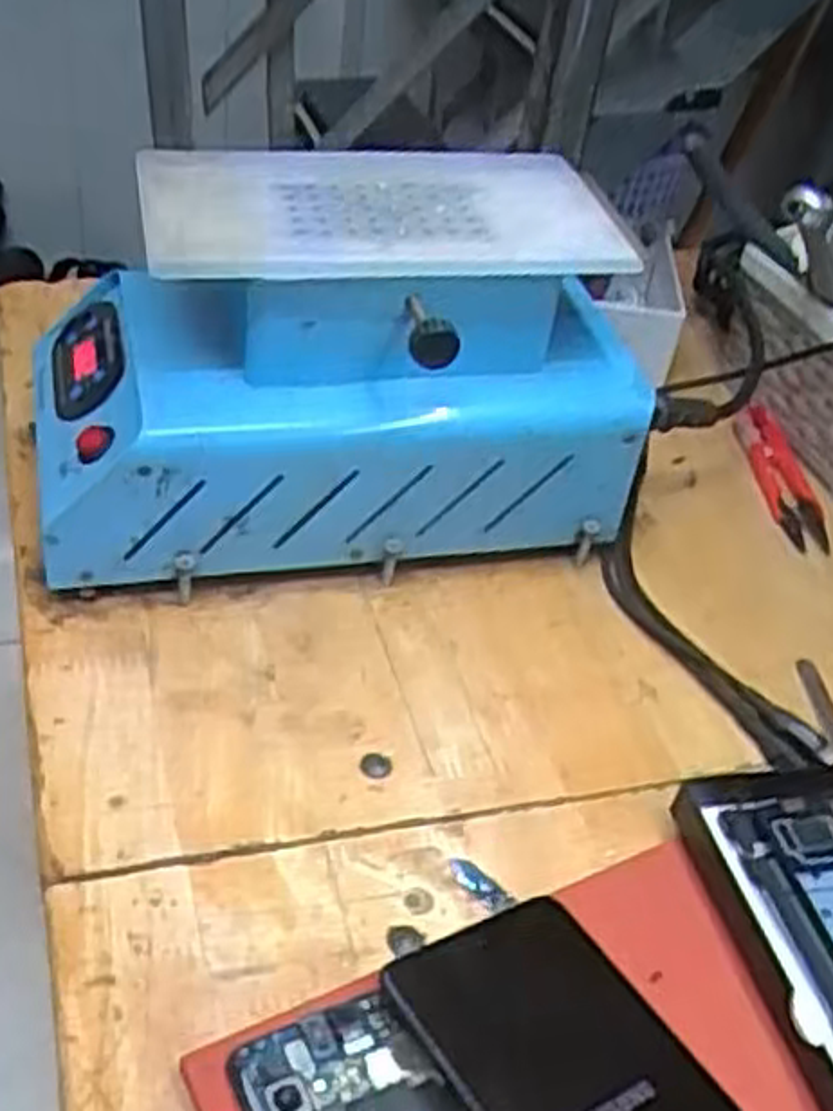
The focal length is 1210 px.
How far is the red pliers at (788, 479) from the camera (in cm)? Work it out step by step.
Edges: (751, 404), (827, 556)
Actual size across the view ≈ 8.1 cm
Size in the image = √((827 - 751)² + (556 - 404)²) = 170 px
Distance from the camera = focal length · actual size / size in the image = 1210 · 8.1 / 170 = 57.7 cm
